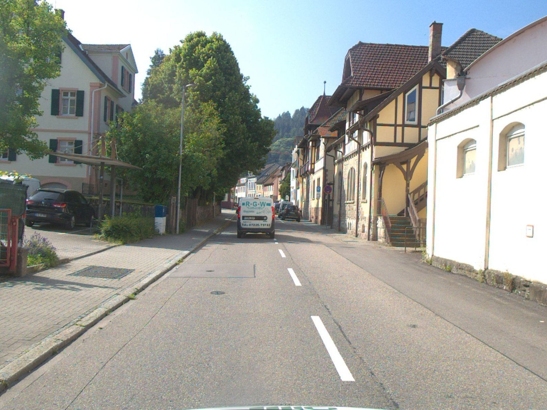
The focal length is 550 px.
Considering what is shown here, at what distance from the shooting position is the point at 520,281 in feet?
34.1

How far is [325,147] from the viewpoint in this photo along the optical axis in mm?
48705

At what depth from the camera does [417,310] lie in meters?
8.70

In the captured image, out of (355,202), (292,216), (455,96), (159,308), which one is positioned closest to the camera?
(159,308)

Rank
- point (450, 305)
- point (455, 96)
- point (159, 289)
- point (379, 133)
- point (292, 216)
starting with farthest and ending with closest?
point (292, 216) > point (379, 133) > point (455, 96) > point (159, 289) > point (450, 305)

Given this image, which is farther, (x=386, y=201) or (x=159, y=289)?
(x=386, y=201)

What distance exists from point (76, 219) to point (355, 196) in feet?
55.2

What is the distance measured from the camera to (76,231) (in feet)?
66.9

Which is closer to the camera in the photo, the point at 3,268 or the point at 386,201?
the point at 3,268

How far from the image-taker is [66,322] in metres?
6.63

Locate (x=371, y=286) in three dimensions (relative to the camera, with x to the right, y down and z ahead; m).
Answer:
(1.96, 1.55, 11.07)

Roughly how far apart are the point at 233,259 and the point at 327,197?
32.2 metres

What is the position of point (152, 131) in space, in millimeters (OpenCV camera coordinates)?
(-5435, -3166, 24818)

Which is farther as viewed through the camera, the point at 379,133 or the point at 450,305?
the point at 379,133

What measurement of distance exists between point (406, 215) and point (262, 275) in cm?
1513

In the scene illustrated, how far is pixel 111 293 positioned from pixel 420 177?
20915 millimetres

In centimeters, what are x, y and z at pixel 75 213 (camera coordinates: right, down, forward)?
(-761, 31, 2114)

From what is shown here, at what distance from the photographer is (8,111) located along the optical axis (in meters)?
28.8

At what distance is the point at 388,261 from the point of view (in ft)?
54.2

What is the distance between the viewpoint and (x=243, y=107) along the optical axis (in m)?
41.2

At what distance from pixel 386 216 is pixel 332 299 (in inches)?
672

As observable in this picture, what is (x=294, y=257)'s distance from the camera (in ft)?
54.3

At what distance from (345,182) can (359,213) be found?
5.70m
